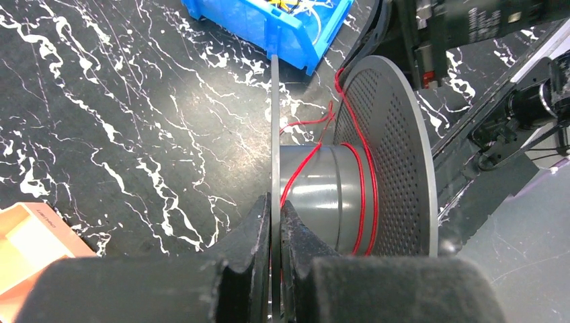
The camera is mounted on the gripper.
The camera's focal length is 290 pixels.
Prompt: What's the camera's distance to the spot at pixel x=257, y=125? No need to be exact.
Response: It's about 0.43 m away.

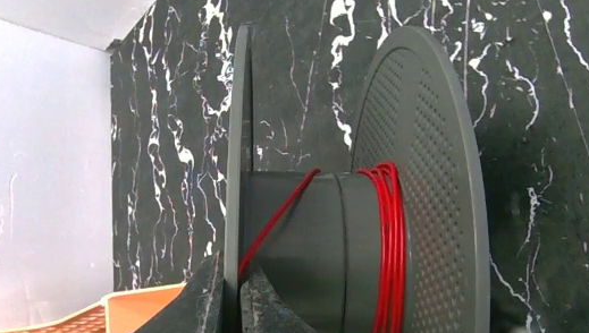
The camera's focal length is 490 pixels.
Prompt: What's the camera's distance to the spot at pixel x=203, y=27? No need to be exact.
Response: It's about 0.52 m away.

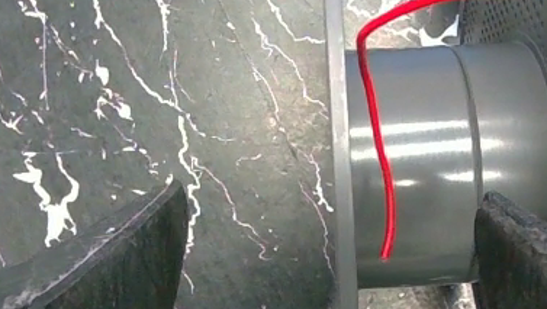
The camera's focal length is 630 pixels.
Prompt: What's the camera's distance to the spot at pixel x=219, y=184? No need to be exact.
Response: It's about 0.32 m away.

